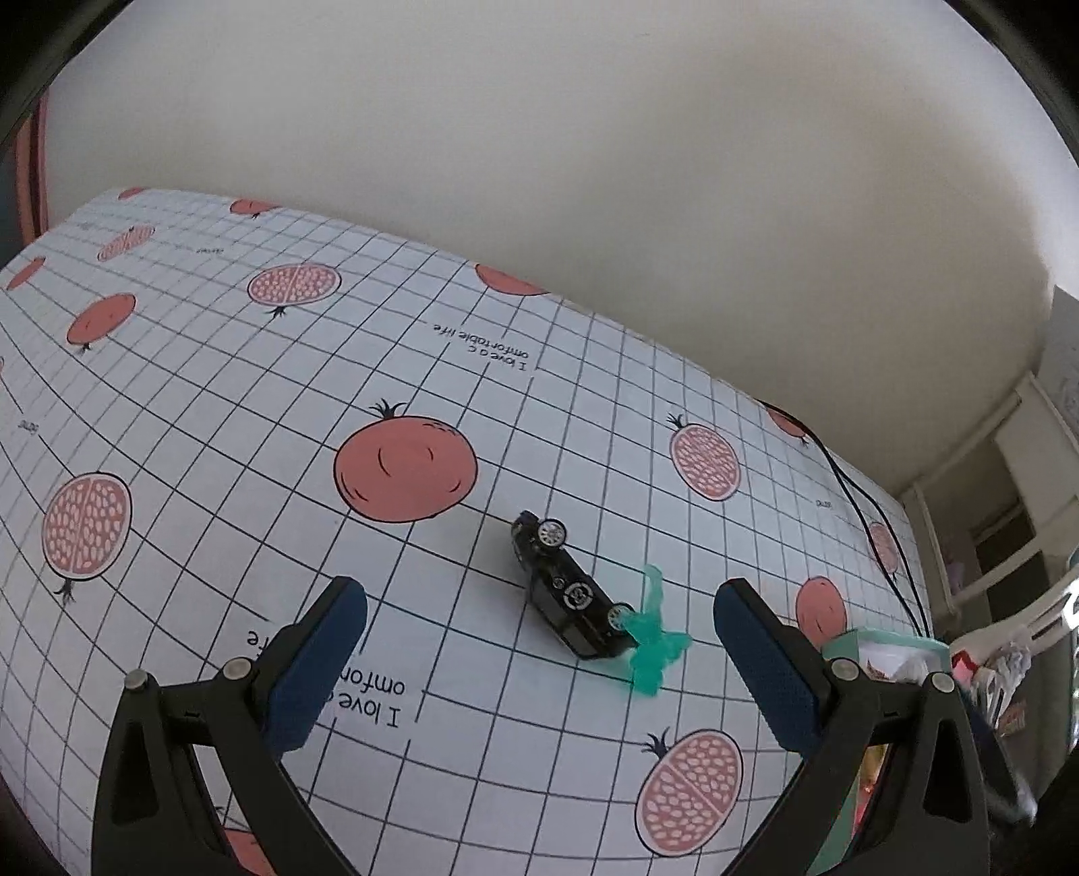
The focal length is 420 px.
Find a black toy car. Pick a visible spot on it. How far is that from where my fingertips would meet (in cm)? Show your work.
Where the fingertips would meet: at (536, 571), depth ~ 13.1 cm
Black toy car: at (567, 597), depth ~ 14.0 cm
Ahead = object depth - fingertip depth = 14.0 - 13.1 = 0.9 cm
Right of the fingertips ~ 1.1 cm
Down from the fingertips ~ 1.2 cm
Straight-line distance = sqrt(ahead**2 + right**2 + down**2) = sqrt(0.9**2 + 1.1**2 + 1.2**2) = 1.9 cm
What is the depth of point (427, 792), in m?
0.105
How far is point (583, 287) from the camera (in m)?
0.317
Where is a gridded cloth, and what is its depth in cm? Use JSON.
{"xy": [372, 433], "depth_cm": 18.0}
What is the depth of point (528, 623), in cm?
15.5
